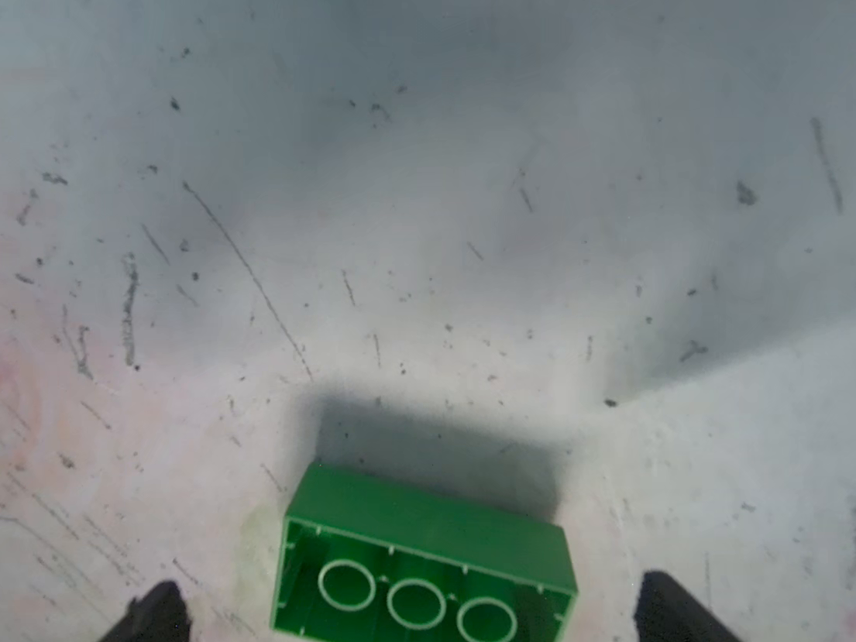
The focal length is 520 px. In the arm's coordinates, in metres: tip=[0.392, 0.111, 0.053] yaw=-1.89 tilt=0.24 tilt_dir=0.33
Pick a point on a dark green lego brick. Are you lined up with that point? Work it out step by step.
Dark green lego brick: pixel (420, 579)
Where the gripper would land: (417, 518)
Gap right in the image ≈ 0.001 m
Gap up in the image ≈ -0.012 m
Image right, in the arm's axes = (cos(yaw), sin(yaw)) = (cos(-1.89), sin(-1.89)) = (-0.314, -0.949)
Image up, in the arm's axes = (-sin(yaw), cos(yaw)) = (0.949, -0.314)
Move = gap right × image right + gap up × image up = 0.001 × (-0.314, -0.949) + (-0.012) × (0.949, -0.314) = (-0.012, 0.003) m
Target = tip + move = (0.392, 0.111) + (-0.012, 0.003) = (0.380, 0.114) m
Length of the move = √((-0.012)² + 0.003²) = 0.012 m
Lined up (within 0.02 m)? 0.012 < 0.02, so yes
